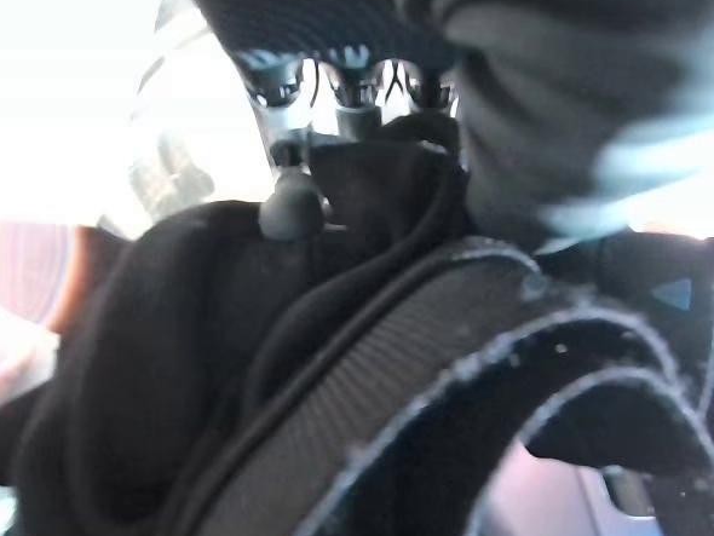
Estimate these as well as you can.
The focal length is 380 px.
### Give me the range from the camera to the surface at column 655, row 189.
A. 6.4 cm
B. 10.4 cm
A.

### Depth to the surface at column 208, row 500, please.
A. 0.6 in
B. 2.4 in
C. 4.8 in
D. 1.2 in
B.

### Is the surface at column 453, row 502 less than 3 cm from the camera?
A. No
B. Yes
A.

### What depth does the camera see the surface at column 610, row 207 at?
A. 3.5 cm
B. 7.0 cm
B.

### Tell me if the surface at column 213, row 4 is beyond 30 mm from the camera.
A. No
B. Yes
B.

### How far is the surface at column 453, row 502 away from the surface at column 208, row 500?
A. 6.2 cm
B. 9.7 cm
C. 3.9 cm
C.

